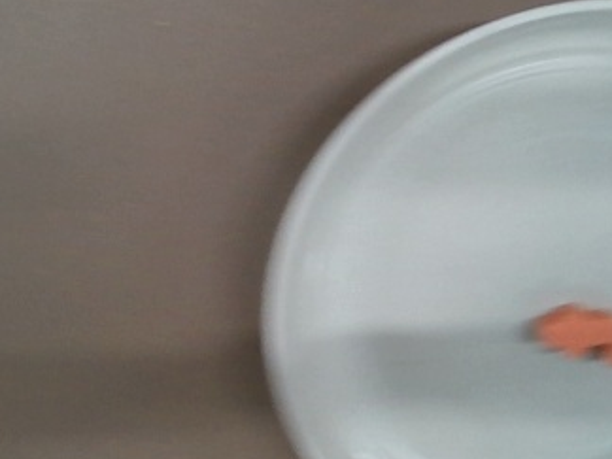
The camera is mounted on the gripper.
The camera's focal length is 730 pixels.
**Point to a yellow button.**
I'd need a view that shows the yellow button, and this one doesn't.

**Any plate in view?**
Yes.

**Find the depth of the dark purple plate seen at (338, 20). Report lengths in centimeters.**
I can't see the dark purple plate here.

